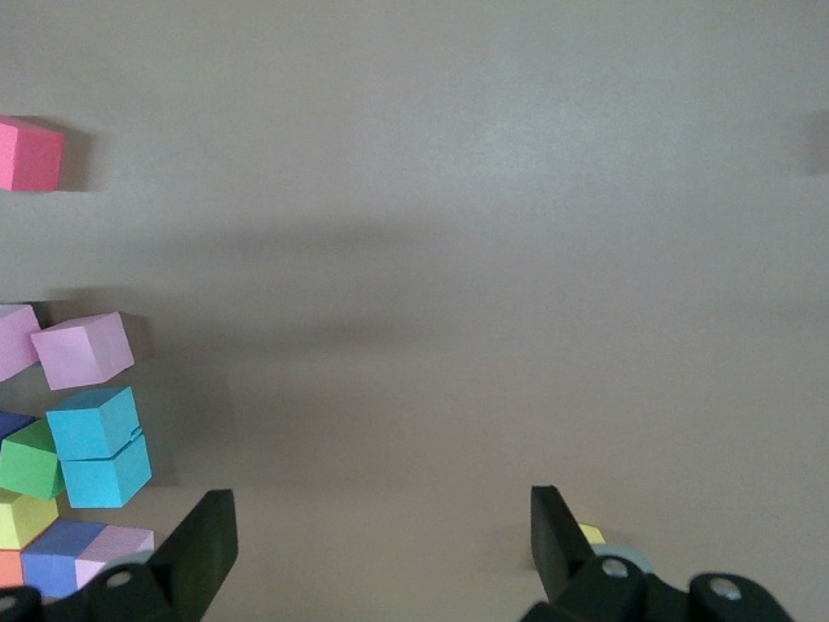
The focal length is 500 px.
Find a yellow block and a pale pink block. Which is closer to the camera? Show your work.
Yellow block: at (23, 515), depth ≈ 57.4 cm
Pale pink block: at (18, 323), depth ≈ 51.1 cm
Compare the depths: 51.1 < 57.4
Closer to the camera: pale pink block
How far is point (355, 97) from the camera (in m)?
0.50
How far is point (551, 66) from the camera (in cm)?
48.5
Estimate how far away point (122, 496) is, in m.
0.55
